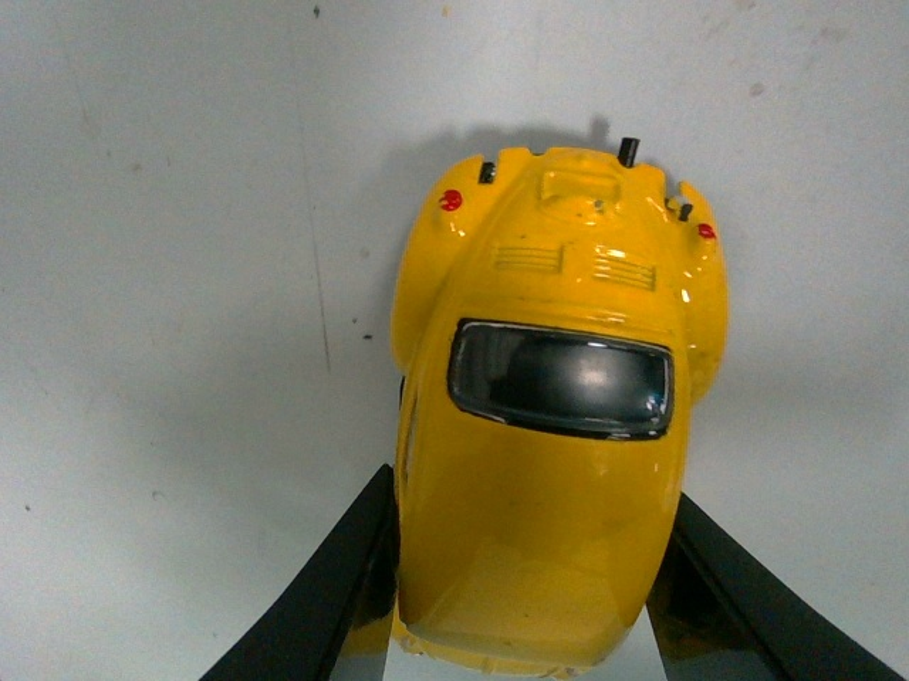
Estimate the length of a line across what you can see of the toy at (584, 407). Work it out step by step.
True size: about 3.8 cm
Edges: (401, 407), (690, 407)
Size in the image = 690 - 401 = 289 px
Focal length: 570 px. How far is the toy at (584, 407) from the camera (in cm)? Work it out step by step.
Depth = focal length * true size / size in the image = 570 * 3.8 / 289 = 7.5 cm
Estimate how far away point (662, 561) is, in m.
0.077
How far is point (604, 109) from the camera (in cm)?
7.8
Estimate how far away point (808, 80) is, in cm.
7.3
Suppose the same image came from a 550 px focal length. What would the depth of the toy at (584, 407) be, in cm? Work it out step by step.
Depth = focal length * true size / size in the image = 550 * 3.8 / 289 = 7.2 cm
